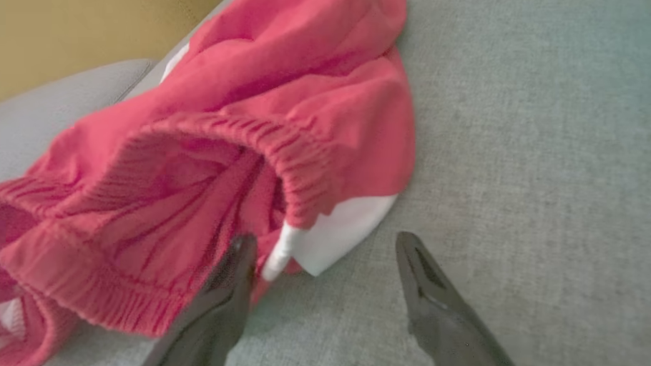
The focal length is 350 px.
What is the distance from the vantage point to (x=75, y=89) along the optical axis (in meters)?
0.613

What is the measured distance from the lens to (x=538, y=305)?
0.093m

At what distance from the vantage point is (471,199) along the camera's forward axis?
0.392 feet

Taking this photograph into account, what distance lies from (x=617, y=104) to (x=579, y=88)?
0.049 ft

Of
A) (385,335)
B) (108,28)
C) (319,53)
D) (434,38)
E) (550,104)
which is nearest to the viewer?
(385,335)

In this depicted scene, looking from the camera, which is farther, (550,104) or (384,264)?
(550,104)

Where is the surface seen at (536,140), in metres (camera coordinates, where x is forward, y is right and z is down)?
(0.128, 0.077, -0.015)

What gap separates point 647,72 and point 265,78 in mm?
148

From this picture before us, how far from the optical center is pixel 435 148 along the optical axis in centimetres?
13.9

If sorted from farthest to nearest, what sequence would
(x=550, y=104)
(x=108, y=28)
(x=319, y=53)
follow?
(x=108, y=28) > (x=319, y=53) > (x=550, y=104)

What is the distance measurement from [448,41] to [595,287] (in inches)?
5.36

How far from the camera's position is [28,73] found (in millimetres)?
952

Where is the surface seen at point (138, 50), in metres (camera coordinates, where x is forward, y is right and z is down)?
(0.695, -0.362, -0.256)

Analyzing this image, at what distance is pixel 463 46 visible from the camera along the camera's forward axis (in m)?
0.176

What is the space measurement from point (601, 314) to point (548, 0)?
0.160m

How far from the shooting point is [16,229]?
0.418 ft

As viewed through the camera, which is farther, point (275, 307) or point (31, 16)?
point (31, 16)

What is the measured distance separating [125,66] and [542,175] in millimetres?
673

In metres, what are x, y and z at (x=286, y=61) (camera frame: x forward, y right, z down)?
(0.153, -0.016, -0.051)

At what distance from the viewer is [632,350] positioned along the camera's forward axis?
80mm

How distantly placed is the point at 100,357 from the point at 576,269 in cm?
16.9

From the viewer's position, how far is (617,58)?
0.141 meters

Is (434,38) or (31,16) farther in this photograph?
(31,16)
